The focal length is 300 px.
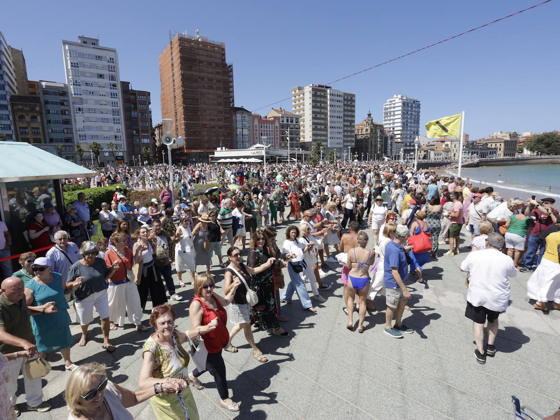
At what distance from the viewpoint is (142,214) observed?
755cm

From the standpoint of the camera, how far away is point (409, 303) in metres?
5.49

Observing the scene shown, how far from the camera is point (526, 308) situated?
17.2 feet

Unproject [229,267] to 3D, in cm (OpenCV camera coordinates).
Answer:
(-63, 71, 373)

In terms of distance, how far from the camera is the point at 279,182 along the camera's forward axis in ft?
50.3

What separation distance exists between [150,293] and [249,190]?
8.11 meters

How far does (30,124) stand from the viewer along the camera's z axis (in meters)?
63.6

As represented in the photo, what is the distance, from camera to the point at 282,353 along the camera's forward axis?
409 cm

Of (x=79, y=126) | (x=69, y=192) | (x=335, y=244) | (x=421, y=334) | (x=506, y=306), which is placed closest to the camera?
(x=506, y=306)

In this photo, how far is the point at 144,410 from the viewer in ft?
10.5

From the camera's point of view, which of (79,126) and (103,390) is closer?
(103,390)

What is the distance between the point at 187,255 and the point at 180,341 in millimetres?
3676

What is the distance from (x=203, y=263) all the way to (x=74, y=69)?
8481 cm

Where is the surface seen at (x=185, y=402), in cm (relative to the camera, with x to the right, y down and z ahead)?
(-76, 154, 240)

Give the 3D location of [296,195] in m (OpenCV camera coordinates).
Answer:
(0.66, -0.56, 11.74)

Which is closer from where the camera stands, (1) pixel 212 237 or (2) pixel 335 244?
(1) pixel 212 237

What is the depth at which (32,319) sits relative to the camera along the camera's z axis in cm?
345

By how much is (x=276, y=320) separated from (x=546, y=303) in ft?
15.2

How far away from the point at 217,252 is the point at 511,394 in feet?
18.3

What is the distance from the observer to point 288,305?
5552 millimetres

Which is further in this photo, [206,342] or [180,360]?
[206,342]

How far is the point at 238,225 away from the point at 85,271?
423cm

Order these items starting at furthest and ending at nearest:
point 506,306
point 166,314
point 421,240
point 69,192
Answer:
point 69,192 → point 421,240 → point 506,306 → point 166,314
